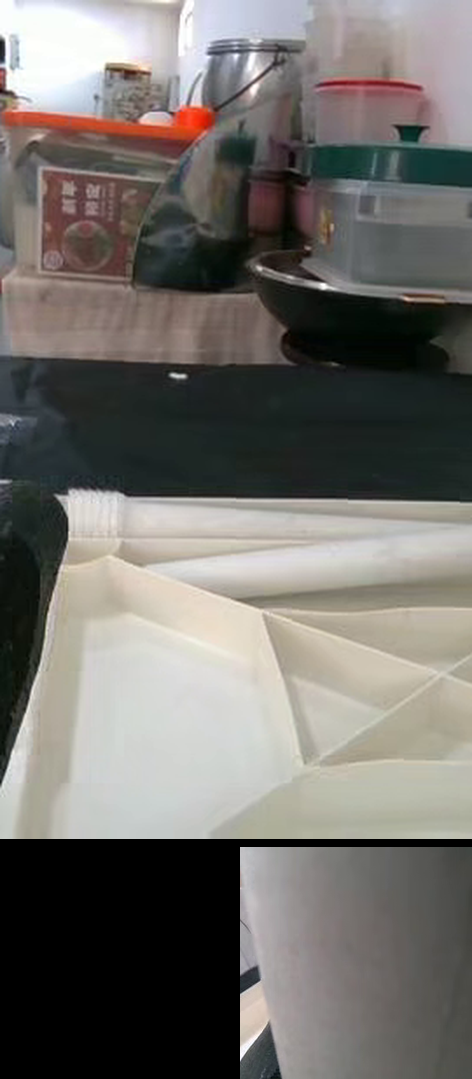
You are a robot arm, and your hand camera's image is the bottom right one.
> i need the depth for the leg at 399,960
4.7 centimetres
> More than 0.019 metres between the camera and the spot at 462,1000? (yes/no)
Yes
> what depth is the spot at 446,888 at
4.4 centimetres
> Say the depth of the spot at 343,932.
4.7 centimetres
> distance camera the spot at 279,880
4.8 centimetres
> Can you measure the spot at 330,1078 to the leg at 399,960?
2.9 centimetres
